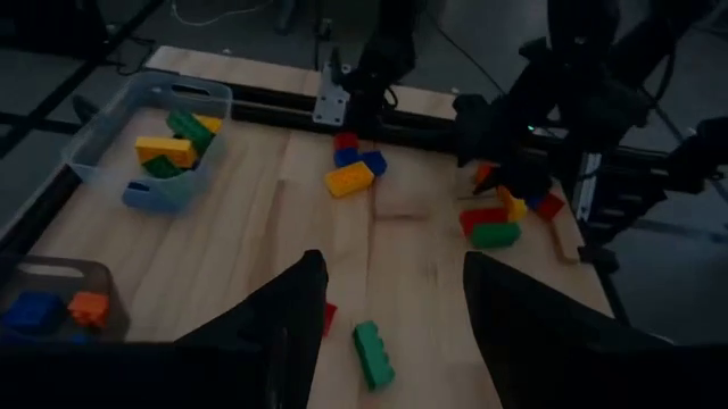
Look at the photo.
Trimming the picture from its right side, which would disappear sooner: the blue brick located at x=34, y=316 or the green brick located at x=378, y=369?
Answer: the green brick
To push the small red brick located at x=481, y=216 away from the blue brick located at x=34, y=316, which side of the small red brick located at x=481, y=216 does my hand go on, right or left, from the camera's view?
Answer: left
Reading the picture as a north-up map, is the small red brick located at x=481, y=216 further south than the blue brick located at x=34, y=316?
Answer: no
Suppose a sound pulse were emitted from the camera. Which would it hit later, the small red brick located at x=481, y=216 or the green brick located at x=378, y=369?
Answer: the small red brick
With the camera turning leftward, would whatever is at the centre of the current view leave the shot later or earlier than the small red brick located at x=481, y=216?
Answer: later
